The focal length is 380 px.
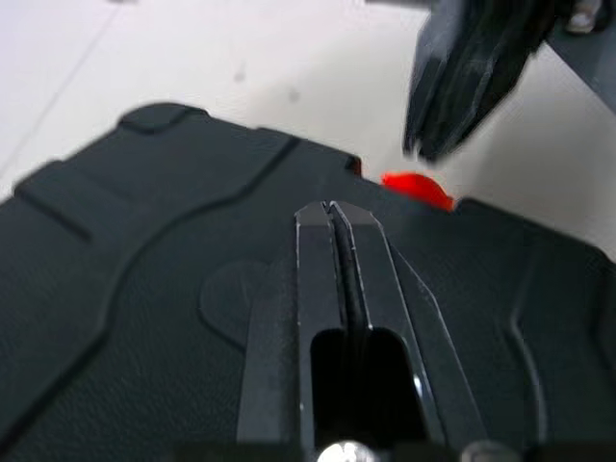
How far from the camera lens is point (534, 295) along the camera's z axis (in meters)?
0.105

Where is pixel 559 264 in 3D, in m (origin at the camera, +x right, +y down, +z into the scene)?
(0.077, 0.010, 0.112)

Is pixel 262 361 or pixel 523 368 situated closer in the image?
pixel 262 361

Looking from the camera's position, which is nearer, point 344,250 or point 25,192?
point 344,250

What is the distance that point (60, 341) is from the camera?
3.79 inches

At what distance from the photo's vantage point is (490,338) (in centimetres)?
9.5

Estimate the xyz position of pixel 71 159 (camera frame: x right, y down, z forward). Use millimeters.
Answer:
(-94, -29, 150)

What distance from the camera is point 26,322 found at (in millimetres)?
102

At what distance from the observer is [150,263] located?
10.8 cm

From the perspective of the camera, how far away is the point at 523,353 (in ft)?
0.305

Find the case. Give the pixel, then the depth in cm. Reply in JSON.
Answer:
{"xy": [145, 251], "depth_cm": 11.1}

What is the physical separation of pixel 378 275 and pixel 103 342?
2.90 inches

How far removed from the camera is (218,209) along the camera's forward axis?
122 millimetres

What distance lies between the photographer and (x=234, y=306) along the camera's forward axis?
0.096 m

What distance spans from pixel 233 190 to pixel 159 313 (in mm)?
49

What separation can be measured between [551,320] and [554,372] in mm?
16

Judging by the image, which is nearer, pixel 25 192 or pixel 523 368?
pixel 523 368

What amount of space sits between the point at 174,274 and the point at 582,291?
11.5 cm
